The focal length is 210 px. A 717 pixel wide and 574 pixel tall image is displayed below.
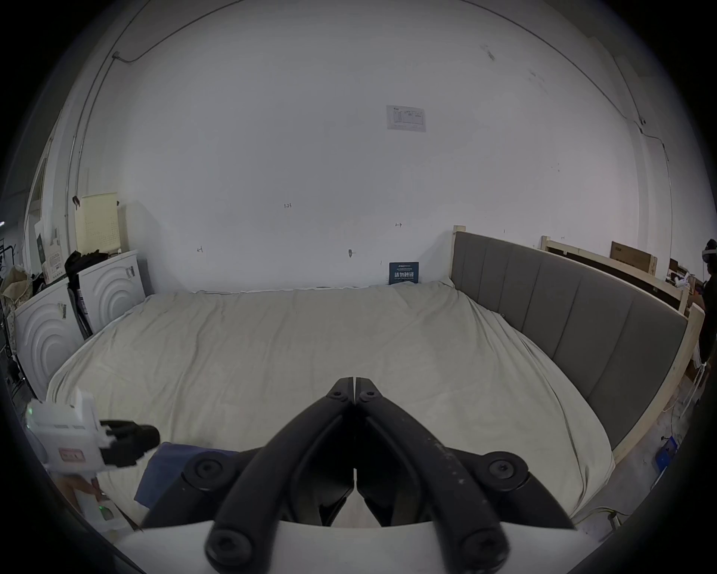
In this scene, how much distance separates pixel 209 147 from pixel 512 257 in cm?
167.0

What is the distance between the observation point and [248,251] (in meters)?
1.141

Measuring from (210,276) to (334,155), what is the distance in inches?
42.08

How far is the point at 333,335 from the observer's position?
67.7cm

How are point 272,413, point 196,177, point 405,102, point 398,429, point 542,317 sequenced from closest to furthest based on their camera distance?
point 398,429 < point 272,413 < point 542,317 < point 405,102 < point 196,177

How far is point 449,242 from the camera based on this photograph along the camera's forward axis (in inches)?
46.49

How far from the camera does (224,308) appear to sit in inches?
34.29

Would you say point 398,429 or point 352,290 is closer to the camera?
point 398,429

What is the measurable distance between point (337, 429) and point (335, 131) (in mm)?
1264

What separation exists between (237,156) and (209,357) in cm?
109.1

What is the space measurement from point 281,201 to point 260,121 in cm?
53.4

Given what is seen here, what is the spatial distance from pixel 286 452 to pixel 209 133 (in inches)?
62.43

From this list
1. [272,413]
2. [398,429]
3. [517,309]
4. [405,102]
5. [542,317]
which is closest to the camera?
[398,429]

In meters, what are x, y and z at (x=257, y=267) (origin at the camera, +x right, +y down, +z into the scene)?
(-0.607, -0.120, 1.172)

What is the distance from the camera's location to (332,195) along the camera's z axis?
107.1cm

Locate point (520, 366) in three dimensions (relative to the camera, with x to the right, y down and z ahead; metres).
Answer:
(0.436, 0.213, 0.440)

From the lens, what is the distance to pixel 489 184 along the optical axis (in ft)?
3.490

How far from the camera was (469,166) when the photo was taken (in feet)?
3.377

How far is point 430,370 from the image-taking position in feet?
1.628

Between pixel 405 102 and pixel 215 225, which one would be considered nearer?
pixel 405 102

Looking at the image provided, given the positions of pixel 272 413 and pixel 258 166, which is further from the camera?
pixel 258 166

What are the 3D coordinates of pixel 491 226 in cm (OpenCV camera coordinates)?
(84.8, -39.2, 115.4)

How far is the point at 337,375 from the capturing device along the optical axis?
0.499m
